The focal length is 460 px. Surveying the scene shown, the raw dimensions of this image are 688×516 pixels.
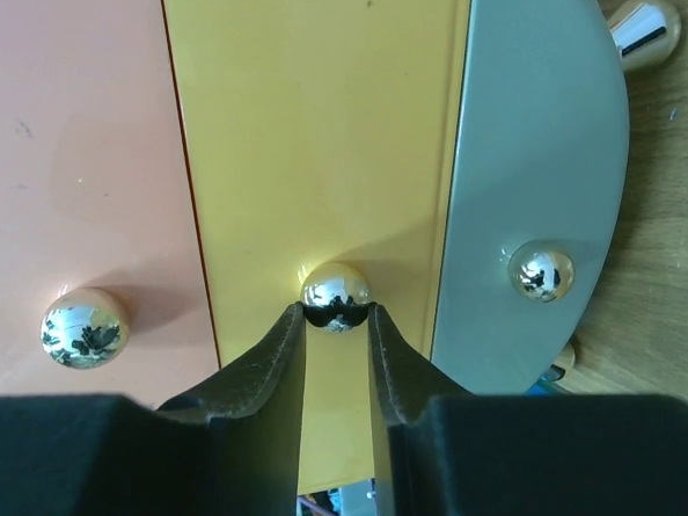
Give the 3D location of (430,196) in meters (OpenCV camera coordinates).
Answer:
(0.028, -0.020, 0.146)

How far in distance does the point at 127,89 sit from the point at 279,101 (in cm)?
3.8

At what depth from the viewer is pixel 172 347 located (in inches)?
5.97

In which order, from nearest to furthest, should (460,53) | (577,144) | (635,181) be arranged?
(460,53) → (577,144) → (635,181)

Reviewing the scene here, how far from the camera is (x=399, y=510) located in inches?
2.43

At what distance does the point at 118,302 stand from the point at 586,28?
0.529 ft

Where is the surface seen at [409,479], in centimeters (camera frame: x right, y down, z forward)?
(0.8, 2.6, 5.4)

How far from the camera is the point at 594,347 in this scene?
0.732 feet

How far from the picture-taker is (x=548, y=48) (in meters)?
0.13

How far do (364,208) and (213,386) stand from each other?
77 mm

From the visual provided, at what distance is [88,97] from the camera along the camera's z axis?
11.2 centimetres

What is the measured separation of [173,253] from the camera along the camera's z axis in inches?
5.37

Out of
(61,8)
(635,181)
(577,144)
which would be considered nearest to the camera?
(61,8)

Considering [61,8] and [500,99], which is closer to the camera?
[61,8]

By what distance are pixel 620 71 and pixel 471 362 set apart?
117 millimetres

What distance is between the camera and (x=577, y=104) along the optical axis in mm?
141

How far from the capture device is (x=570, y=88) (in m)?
0.14

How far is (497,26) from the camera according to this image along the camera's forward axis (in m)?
0.12

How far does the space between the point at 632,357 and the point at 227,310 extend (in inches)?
7.04

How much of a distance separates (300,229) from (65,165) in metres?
0.07

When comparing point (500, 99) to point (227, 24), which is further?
point (500, 99)

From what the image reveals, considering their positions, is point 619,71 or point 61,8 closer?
point 61,8

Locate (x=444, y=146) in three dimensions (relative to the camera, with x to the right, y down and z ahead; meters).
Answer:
(0.031, -0.034, 0.139)
